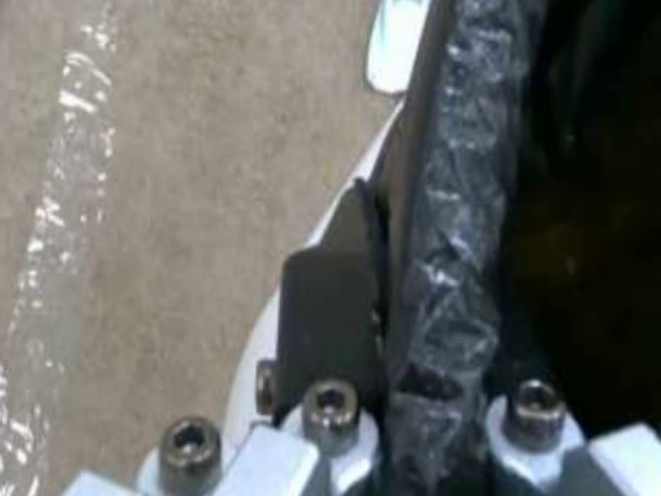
How far into the scene is the surface at x=202, y=472, counting from the camera? Roughly is fine.
=> approximately 94 mm
i need the depth for the surface at x=3, y=94
Roughly is fine.
=> approximately 558 mm
Give me the range from the camera to the surface at x=364, y=430. Roughly is fine.
=> approximately 98 mm
